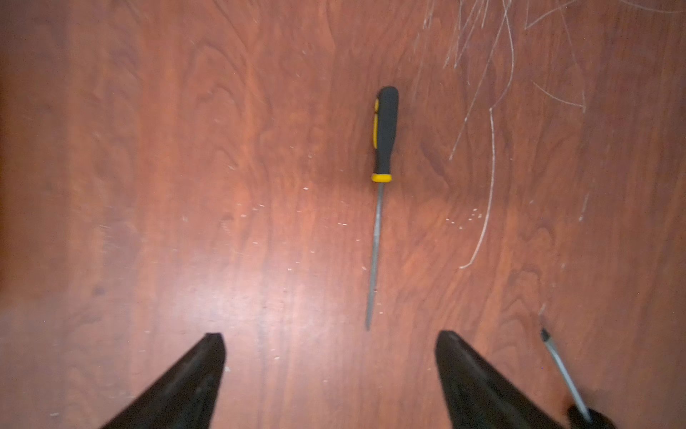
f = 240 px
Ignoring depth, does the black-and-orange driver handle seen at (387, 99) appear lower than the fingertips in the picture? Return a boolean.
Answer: false
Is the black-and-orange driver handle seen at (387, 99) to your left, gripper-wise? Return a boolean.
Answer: false
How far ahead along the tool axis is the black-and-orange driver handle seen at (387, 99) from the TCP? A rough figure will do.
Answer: 0.11 meters
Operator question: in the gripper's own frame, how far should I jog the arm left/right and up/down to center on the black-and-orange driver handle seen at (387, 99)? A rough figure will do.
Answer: right 0.03 meters and up 0.08 meters
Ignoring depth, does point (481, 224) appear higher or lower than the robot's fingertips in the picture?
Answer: higher
